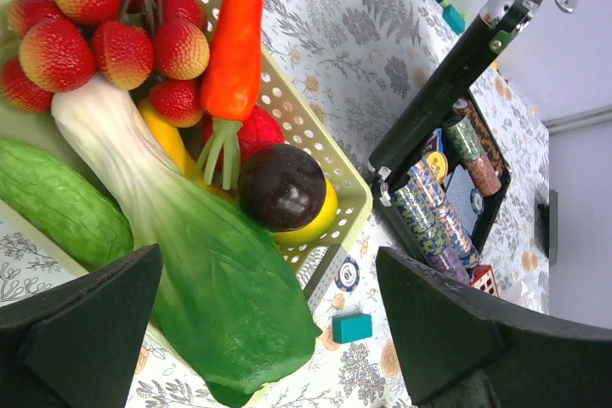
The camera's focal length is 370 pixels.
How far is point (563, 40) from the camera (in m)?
0.68
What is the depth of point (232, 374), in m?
0.20
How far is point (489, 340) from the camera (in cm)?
7.1
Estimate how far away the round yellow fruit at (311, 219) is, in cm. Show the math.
Real span ~ 6.1 cm
Edge pixels: (287, 246), (336, 194)
Span in the image = sqrt((336 - 287)**2 + (246 - 194)**2) = 71 px
Distance from the camera = focal length * real span / span in the image = 370 * 6.1 / 71 = 31.8 cm
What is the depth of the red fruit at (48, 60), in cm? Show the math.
Real span ~ 3.7 cm
Edge pixels: (26, 74), (84, 40)
Span in the image = sqrt((84 - 26)**2 + (74 - 40)**2) = 67 px
Distance from the camera = focal length * real span / span in the image = 370 * 3.7 / 67 = 20.4 cm
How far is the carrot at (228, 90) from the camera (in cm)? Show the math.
Real span ~ 3.9 cm
Edge pixels: (201, 85), (257, 97)
Span in the image = sqrt((257 - 201)**2 + (97 - 85)**2) = 57 px
Distance from the camera = focal length * real span / span in the image = 370 * 3.9 / 57 = 25.3 cm
